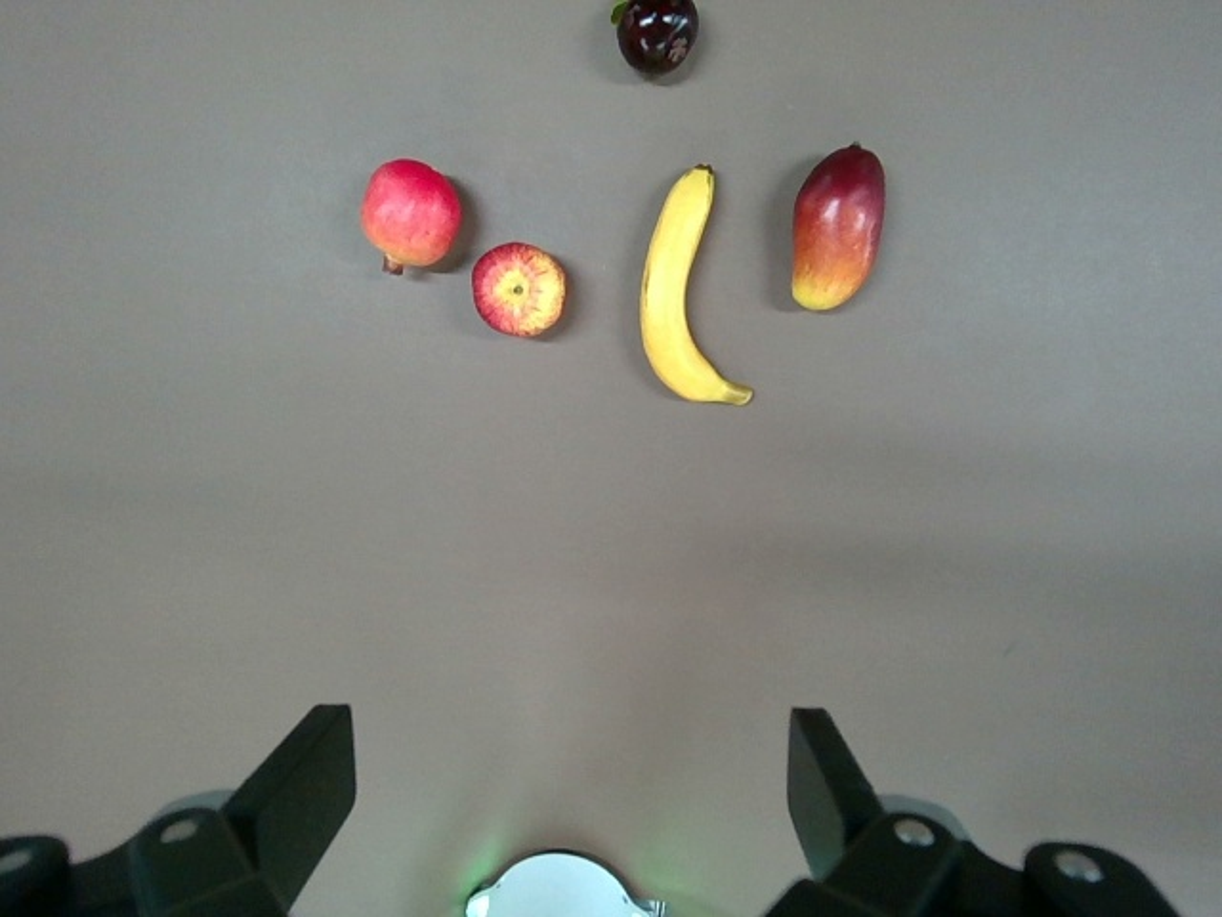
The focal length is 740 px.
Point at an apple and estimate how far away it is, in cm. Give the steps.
Location: (516, 276)
Edges: (518, 243), (518, 335)
Span in pixels = 335 - 243 = 92 px
Real span: about 6.9 cm
Depth = focal length * real span / span in pixels = 740 * 6.9 / 92 = 55.5 cm
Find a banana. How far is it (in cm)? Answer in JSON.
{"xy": [684, 371], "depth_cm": 59.9}
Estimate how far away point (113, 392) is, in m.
0.67
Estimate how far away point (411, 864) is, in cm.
75.1
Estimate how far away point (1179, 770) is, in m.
0.68
